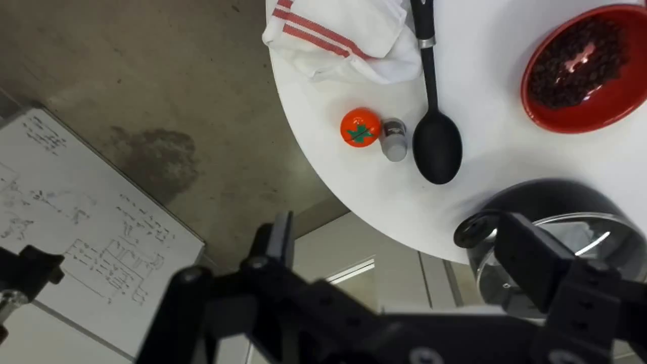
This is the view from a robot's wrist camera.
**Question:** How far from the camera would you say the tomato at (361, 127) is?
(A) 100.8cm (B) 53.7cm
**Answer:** B

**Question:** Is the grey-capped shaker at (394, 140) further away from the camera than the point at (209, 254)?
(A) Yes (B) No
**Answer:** B

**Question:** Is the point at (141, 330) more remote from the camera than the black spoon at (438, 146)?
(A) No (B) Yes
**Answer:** B

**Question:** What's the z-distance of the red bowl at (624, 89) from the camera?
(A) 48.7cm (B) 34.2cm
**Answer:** A

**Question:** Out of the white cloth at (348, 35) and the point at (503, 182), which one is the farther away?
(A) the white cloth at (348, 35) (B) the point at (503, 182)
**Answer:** B

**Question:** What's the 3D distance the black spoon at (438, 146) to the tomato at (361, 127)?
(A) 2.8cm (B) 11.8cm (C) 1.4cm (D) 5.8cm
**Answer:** B

